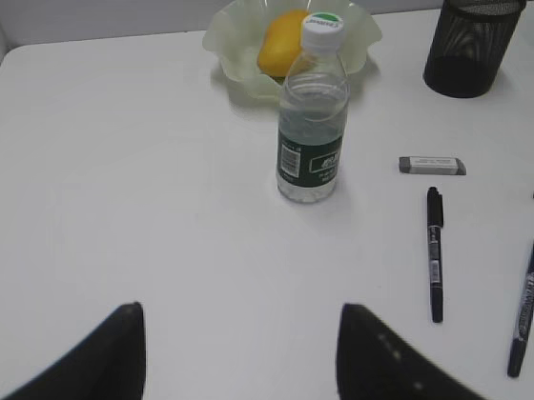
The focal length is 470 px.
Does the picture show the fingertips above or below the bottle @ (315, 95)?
Below
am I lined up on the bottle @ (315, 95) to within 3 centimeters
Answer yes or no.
No
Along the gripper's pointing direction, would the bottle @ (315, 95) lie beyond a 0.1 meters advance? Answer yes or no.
Yes
